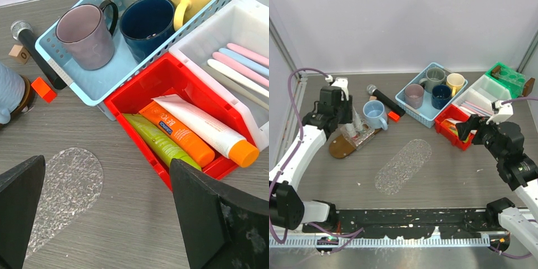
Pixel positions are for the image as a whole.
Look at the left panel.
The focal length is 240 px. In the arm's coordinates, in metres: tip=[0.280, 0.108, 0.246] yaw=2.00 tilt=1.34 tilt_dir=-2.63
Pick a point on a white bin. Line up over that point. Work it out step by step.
White bin: at (258, 17)
Spot straight below the gripper: (164, 212)
Offset right in the picture ~ 0.161 m
Offset up in the picture ~ 0.232 m
Picture right, in the arm's axes = (cos(yaw), sin(yaw)) = (cos(2.00), sin(2.00)) = (-0.416, 0.909)
Picture up, in the arm's axes = (-sin(yaw), cos(yaw)) = (-0.909, -0.416)
Move = offset right * picture right + offset up * picture up = 0.161 * (-0.416, 0.909) + 0.232 * (-0.909, -0.416) = (-0.278, 0.050) m
Target = tip + move = (0.280, 0.108) + (-0.278, 0.050) = (0.002, 0.158) m
Length of the move = sqrt((-0.278)**2 + 0.050**2) = 0.282 m
Lined up before the move (within 0.02 m)? 0.282 >= 0.02, so no
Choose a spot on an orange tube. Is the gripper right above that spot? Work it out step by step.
Orange tube: at (176, 134)
Spot straight below the gripper: (164, 212)
Offset right in the picture ~ 0.033 m
Offset up in the picture ~ 0.097 m
Picture right, in the arm's axes = (cos(yaw), sin(yaw)) = (cos(2.00), sin(2.00)) = (-0.416, 0.909)
Picture up, in the arm's axes = (-sin(yaw), cos(yaw)) = (-0.909, -0.416)
Move = offset right * picture right + offset up * picture up = 0.033 * (-0.416, 0.909) + 0.097 * (-0.909, -0.416) = (-0.102, -0.010) m
Target = tip + move = (0.280, 0.108) + (-0.102, -0.010) = (0.178, 0.098) m
Length of the move = sqrt((-0.102)**2 + (-0.010)**2) = 0.102 m
Lined up (within 0.02 m)? 0.102 >= 0.02, so no
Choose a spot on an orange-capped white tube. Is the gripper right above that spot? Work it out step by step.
Orange-capped white tube: at (202, 124)
Spot straight below the gripper: (164, 212)
Offset right in the picture ~ 0.068 m
Offset up in the picture ~ 0.099 m
Picture right, in the arm's axes = (cos(yaw), sin(yaw)) = (cos(2.00), sin(2.00)) = (-0.416, 0.909)
Picture up, in the arm's axes = (-sin(yaw), cos(yaw)) = (-0.909, -0.416)
Move = offset right * picture right + offset up * picture up = 0.068 * (-0.416, 0.909) + 0.099 * (-0.909, -0.416) = (-0.118, 0.021) m
Target = tip + move = (0.280, 0.108) + (-0.118, 0.021) = (0.162, 0.129) m
Length of the move = sqrt((-0.118)**2 + 0.021**2) = 0.120 m
Lined up (within 0.02 m)? 0.120 >= 0.02, so no
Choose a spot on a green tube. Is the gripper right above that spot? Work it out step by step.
Green tube: at (159, 140)
Spot straight below the gripper: (164, 212)
Offset right in the picture ~ 0.010 m (measured in the arm's xy plane; from this camera angle, the point appears left of the landing spot)
Offset up in the picture ~ 0.084 m
Picture right, in the arm's axes = (cos(yaw), sin(yaw)) = (cos(2.00), sin(2.00)) = (-0.416, 0.909)
Picture up, in the arm's axes = (-sin(yaw), cos(yaw)) = (-0.909, -0.416)
Move = offset right * picture right + offset up * picture up = 0.010 * (-0.416, 0.909) + 0.084 * (-0.909, -0.416) = (-0.081, -0.026) m
Target = tip + move = (0.280, 0.108) + (-0.081, -0.026) = (0.199, 0.082) m
Length of the move = sqrt((-0.081)**2 + (-0.026)**2) = 0.085 m
Lined up (within 0.02 m)? 0.085 >= 0.02, so no
